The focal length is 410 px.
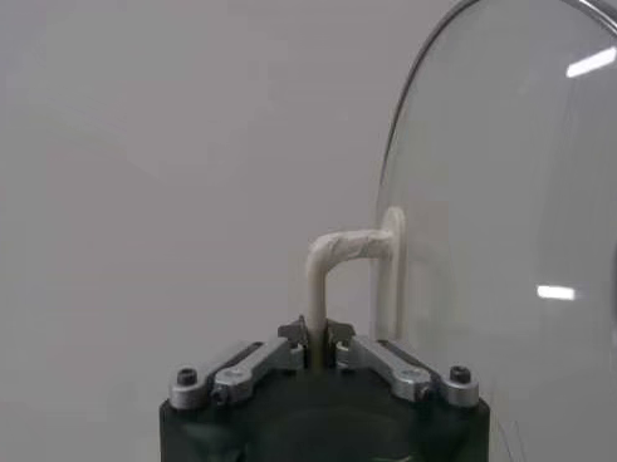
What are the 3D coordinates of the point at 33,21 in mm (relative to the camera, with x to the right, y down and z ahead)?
(-356, -270, 514)

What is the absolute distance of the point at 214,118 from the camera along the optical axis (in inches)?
18.90

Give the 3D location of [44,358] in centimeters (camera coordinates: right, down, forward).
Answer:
(-31.8, 15.4, 48.0)

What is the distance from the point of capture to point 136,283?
0.476 metres

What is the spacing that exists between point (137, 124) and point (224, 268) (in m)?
0.204

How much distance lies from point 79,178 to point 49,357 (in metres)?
0.218

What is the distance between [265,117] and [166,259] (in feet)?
0.658

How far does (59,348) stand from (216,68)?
383mm

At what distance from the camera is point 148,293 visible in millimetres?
474

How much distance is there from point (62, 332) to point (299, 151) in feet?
1.167

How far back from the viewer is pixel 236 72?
0.480 m

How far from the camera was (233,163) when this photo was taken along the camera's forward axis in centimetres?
47.4

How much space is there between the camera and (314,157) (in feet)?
1.525

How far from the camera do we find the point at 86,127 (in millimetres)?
498

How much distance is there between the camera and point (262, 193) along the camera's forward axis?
1.539 feet

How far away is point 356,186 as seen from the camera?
459 millimetres

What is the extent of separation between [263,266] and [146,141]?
20.7cm

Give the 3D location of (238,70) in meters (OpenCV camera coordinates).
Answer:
(-0.083, -0.187, 0.480)
